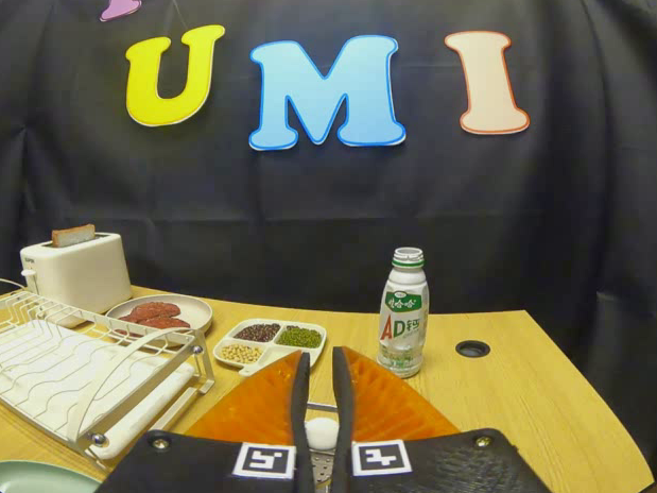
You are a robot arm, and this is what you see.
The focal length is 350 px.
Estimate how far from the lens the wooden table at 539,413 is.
307mm.
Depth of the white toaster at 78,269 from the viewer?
507mm.
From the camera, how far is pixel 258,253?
787mm.
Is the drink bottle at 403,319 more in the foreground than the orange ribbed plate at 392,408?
No.
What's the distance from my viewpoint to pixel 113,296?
609mm.
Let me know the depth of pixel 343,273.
775mm.
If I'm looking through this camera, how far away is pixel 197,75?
705mm.
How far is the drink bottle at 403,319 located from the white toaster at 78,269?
549mm.
